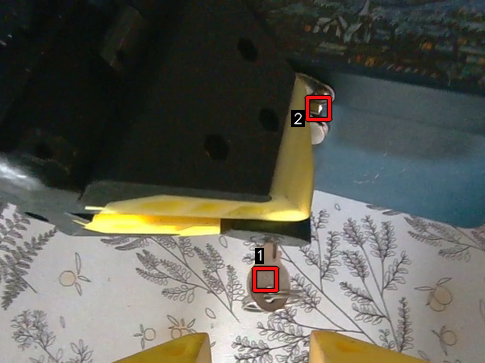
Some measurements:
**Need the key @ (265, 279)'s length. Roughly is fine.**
2 cm.

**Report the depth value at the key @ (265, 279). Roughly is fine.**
11 cm.

